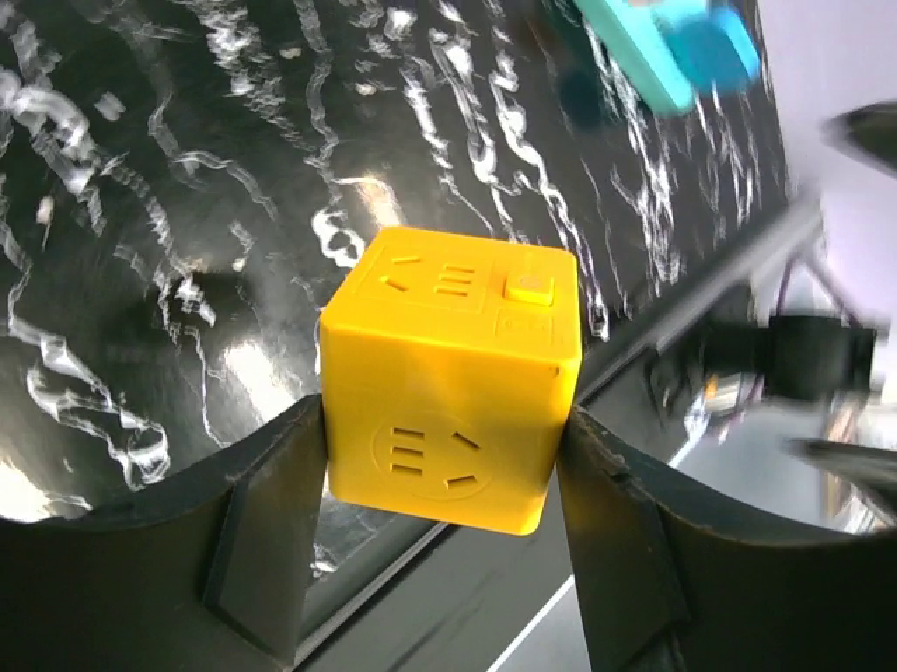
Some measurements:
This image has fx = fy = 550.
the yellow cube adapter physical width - 6 cm.
